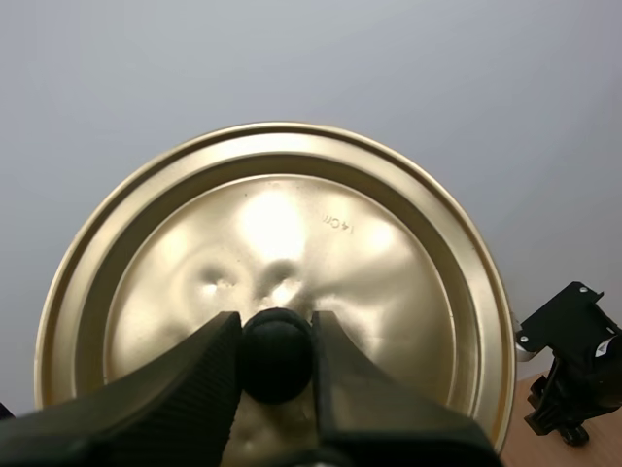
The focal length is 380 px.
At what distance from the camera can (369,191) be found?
0.15 metres

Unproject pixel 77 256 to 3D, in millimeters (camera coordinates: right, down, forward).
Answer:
(-90, 9, 140)

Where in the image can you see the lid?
(293, 244)

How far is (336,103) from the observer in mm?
427

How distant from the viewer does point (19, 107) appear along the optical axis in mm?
402

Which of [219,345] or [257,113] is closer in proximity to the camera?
[219,345]

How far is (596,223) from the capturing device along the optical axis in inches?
20.25

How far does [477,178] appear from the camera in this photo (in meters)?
0.47

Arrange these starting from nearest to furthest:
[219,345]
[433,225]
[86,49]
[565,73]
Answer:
[219,345] → [433,225] → [86,49] → [565,73]

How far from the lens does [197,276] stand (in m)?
0.15

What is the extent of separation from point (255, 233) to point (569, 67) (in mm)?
472

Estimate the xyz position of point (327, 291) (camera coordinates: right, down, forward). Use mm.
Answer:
(3, 23, 148)

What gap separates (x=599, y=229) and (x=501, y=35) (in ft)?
0.98

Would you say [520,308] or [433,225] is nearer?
[433,225]

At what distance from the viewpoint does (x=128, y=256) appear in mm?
150

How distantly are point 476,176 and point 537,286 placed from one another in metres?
0.20

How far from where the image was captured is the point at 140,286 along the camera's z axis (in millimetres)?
149

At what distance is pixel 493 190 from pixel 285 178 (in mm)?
403
